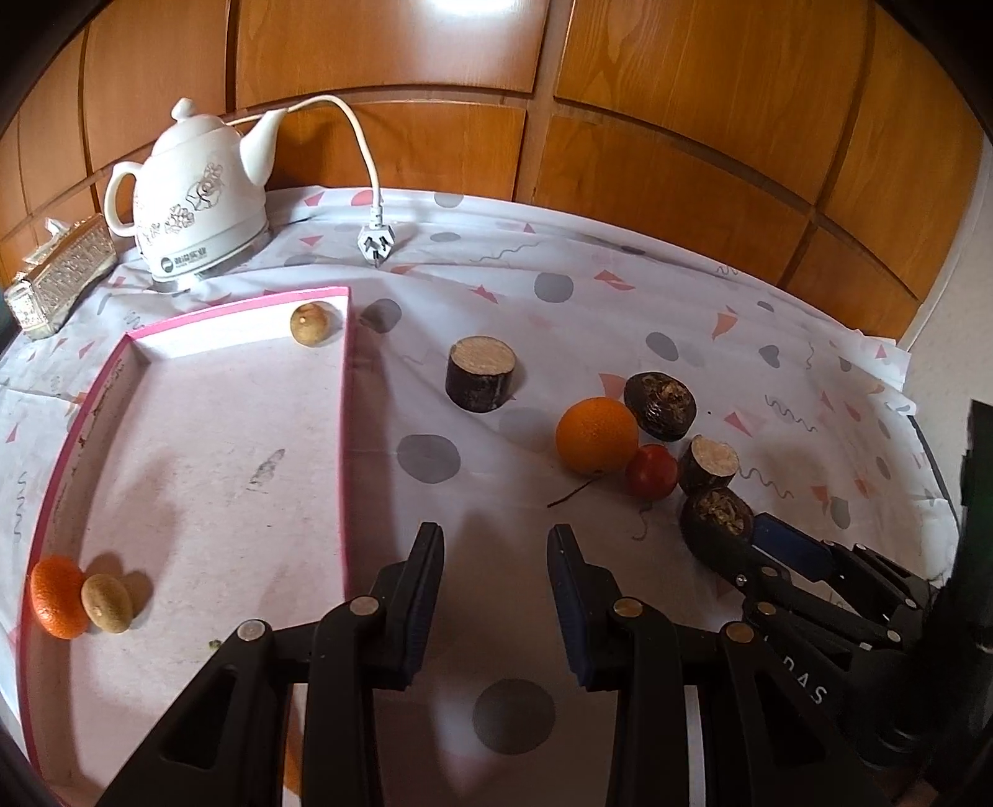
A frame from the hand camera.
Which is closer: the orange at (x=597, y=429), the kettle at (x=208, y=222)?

The orange is the nearer one.

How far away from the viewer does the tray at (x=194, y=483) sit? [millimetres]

Somewhere near 146mm.

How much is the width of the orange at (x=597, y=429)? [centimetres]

About 4.0cm, judging by the image.

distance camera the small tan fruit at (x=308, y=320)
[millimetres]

It's about 200mm away.

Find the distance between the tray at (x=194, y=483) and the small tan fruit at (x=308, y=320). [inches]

About 4.4in.

